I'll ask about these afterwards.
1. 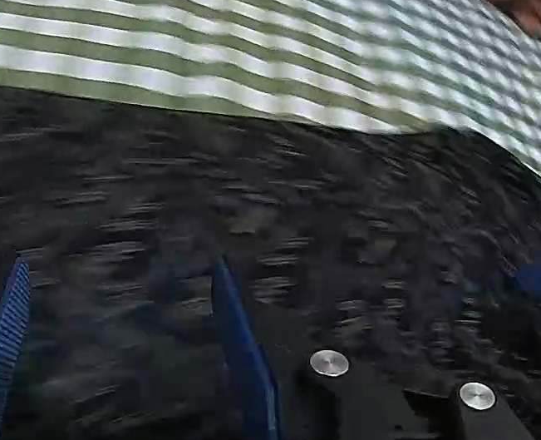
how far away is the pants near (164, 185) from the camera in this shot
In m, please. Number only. 0.212
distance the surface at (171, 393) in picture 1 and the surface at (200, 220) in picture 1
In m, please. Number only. 0.076
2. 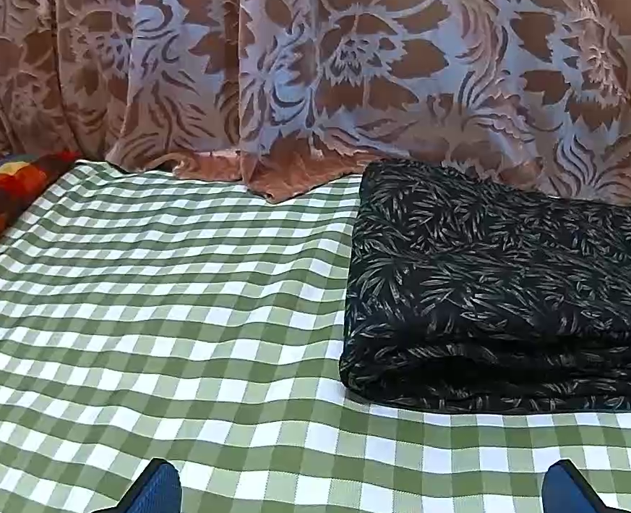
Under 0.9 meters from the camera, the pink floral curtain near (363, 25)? yes
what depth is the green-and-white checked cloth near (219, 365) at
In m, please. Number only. 0.252
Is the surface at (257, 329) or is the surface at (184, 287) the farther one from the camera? surface at (184, 287)
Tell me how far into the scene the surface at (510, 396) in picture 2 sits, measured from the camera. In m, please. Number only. 0.210
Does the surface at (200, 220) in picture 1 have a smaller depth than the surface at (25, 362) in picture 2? yes
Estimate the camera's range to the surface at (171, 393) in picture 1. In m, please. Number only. 0.158
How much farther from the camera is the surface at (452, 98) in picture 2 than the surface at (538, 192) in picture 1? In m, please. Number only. 0.144
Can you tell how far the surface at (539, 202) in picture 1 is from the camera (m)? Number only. 0.312
